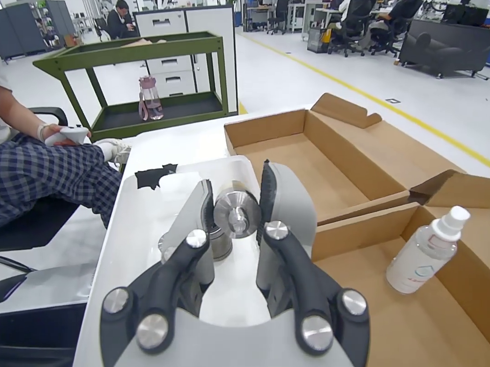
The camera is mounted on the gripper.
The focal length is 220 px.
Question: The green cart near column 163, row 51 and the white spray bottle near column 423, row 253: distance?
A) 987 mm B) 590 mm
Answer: A

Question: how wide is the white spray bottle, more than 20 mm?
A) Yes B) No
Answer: A

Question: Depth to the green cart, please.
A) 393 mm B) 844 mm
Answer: B

